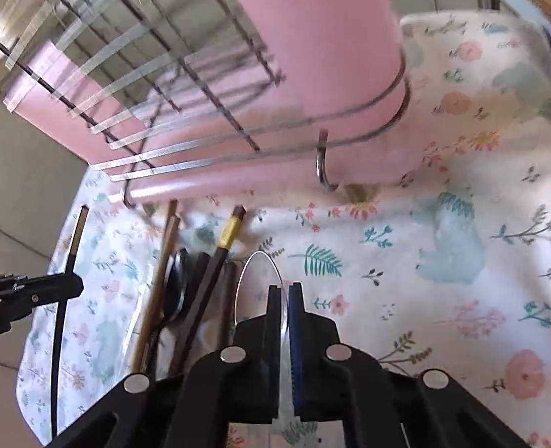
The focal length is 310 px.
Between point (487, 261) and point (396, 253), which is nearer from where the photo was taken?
point (487, 261)

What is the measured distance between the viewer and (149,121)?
260 mm

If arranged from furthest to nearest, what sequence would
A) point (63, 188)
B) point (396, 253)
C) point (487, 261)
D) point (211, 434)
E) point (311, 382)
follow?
point (63, 188) → point (396, 253) → point (487, 261) → point (311, 382) → point (211, 434)

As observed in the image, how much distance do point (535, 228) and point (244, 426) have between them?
0.608 feet

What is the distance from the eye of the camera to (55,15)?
2.282ft

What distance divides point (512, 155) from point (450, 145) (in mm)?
39

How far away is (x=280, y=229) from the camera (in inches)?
7.51

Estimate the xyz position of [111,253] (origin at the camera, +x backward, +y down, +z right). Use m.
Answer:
(-0.267, 0.029, -0.157)

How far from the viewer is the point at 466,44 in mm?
173

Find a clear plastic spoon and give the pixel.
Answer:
[260, 282]

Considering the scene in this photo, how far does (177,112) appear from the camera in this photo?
242 mm

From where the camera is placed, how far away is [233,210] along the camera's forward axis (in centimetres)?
20.6

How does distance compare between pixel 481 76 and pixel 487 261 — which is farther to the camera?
pixel 481 76

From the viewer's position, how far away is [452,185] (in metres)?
0.150

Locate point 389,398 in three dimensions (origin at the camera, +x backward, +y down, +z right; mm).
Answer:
(-60, 41, 26)

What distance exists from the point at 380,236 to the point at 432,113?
3.63 inches

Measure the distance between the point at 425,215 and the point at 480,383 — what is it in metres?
0.092

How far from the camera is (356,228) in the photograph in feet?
0.555
